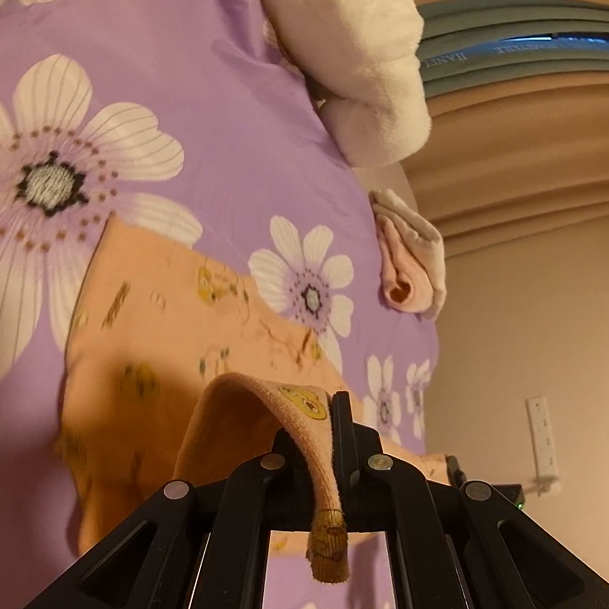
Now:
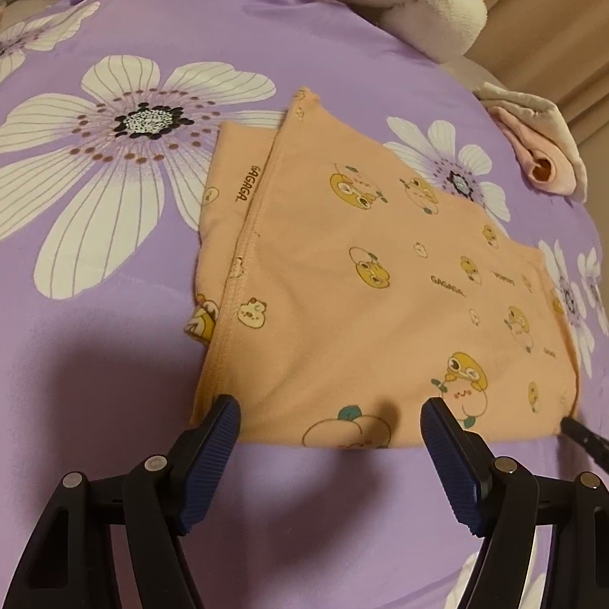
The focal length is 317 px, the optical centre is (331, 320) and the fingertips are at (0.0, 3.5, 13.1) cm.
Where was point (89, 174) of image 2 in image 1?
out of view
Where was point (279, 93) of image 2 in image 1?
[183, 173]
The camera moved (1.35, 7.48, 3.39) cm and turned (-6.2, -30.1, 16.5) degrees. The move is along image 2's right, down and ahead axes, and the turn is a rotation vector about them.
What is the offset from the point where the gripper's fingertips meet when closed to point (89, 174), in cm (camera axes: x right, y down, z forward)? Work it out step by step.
Same point in image 1: out of view, so can't triangulate
Depth by eye ≈ 12.0 cm
Right of the camera ≈ -13.1 cm
Down from the camera ≈ -7.9 cm
Offset = (right, down, depth) − fingertips = (-13.1, -7.9, 12.0) − (0.0, 3.5, 13.1) = (-13.1, -11.4, -1.1) cm
Between the fingers? no
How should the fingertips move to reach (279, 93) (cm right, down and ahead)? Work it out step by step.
Same point in image 1: (183, 173)
Lens distortion: too large to triangulate
Depth by eye ≈ 23.2 cm
Right of the camera ≈ -4.8 cm
Down from the camera ≈ -20.8 cm
Offset = (right, down, depth) − fingertips = (-4.8, -20.8, 23.2) − (0.0, 3.5, 13.1) = (-4.8, -24.3, 10.1) cm
Between the fingers? no
